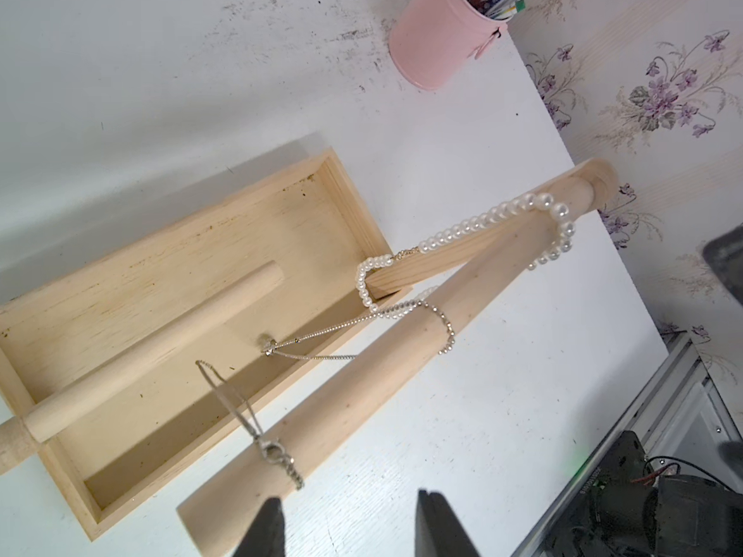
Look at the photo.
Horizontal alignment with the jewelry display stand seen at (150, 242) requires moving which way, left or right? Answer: left
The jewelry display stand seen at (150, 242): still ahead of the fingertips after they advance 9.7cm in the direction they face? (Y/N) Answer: Y
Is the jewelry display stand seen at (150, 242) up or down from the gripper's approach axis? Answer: down
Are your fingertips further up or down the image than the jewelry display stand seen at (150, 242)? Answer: down
